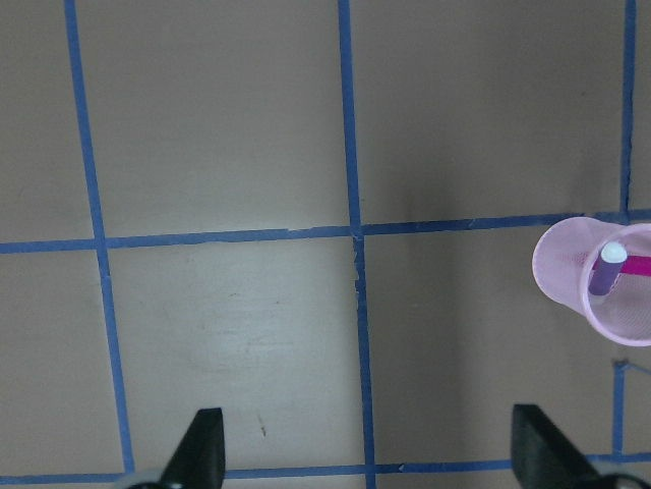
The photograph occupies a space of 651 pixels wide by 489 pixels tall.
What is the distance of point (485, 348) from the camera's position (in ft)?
1.47

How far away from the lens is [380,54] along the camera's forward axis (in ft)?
1.36

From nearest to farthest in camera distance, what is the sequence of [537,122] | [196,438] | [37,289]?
[196,438], [537,122], [37,289]

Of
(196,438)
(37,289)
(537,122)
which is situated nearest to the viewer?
(196,438)

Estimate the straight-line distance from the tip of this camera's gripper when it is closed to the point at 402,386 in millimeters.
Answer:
311

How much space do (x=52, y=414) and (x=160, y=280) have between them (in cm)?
17.9

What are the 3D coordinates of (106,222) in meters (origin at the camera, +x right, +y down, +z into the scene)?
(-0.207, -0.022, 0.441)

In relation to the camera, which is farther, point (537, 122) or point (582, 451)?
point (582, 451)

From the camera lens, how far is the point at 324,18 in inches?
16.16

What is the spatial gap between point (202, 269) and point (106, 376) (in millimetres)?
146

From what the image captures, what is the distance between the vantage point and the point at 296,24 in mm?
412

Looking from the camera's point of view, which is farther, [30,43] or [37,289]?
[37,289]

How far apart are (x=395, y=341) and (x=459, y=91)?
236 mm

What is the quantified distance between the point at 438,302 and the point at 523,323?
3.22 inches

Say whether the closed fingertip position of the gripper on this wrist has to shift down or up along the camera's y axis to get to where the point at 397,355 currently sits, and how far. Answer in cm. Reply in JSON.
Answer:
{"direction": "down", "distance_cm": 4.6}

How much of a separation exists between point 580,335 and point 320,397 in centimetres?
25.3

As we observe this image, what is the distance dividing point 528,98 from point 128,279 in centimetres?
40.1

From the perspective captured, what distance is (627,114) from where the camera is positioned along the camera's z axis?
0.41 metres

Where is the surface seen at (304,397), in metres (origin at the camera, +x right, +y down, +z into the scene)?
(-0.023, 0.147, 0.460)

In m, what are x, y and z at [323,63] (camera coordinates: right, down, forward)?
(-0.004, -0.161, 0.416)

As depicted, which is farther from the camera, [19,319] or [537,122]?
[19,319]

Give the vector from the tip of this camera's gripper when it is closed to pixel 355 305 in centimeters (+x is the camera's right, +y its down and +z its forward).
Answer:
(1.3, -0.2, 28.5)

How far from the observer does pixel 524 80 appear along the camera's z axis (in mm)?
413

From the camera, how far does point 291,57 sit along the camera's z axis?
41.6 cm

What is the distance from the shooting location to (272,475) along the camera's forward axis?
472 mm

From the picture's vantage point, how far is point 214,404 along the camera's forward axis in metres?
0.46

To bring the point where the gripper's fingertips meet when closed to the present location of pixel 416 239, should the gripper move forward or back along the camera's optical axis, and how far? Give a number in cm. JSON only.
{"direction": "forward", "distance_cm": 27.5}
